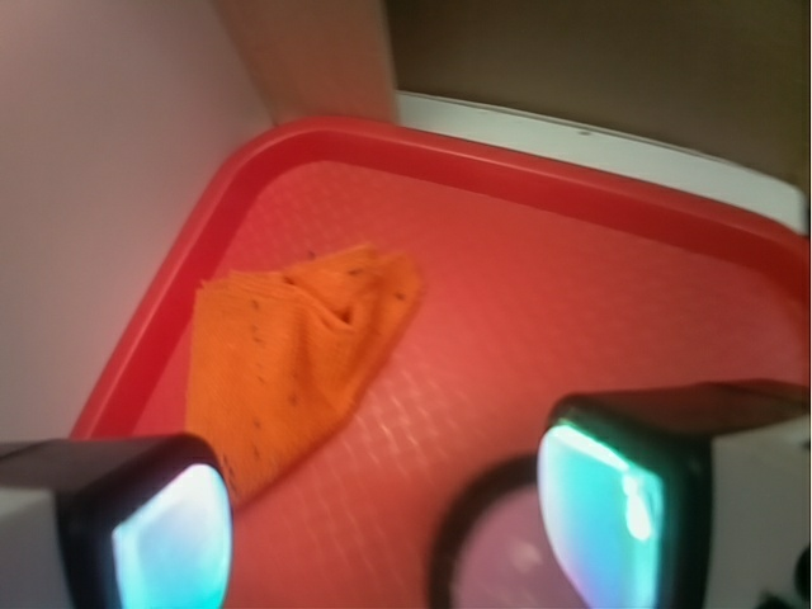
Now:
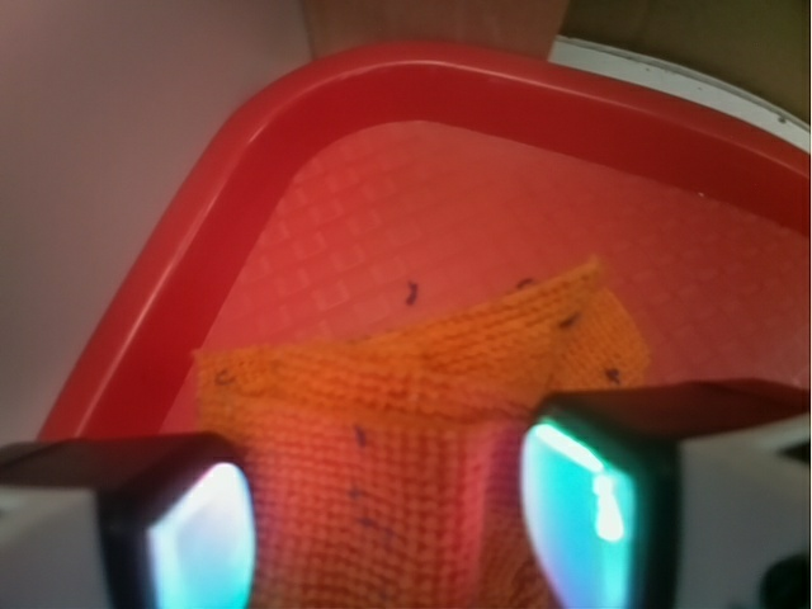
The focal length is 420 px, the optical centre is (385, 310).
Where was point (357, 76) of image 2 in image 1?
[288, 139]
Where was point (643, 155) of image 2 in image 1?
[449, 174]
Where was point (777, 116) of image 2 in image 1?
[580, 130]
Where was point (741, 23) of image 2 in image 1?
[537, 75]
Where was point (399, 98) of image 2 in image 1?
[313, 149]
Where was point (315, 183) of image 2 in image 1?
[268, 199]
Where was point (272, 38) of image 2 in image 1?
[242, 120]
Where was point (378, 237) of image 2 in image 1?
[299, 229]
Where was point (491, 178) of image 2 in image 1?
[363, 193]
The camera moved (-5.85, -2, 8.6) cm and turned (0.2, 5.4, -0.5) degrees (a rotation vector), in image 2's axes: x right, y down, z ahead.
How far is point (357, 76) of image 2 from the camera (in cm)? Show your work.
In image 1: (288, 139)
Lens distortion: small
Without the rotation = (288, 139) rotated by (-0.2, -5.4, 0.5) degrees = (247, 135)
Shift in x = 247 − 357 = -110 px
Pixels from centre = 247 − 385 = -138 px
Depth = (focal length × move right − pixels from centre × move ahead) / shift = (420 × (-5.85) − (-138) × 8.6) / (-110) = (-2457 − (-1186.8)) / (-110) = -1270.2 / (-110) = 11.5 cm
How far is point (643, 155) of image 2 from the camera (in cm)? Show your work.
In image 1: (449, 174)
Lens distortion: too large to triangulate
Estimated depth ≈ 10.9 cm
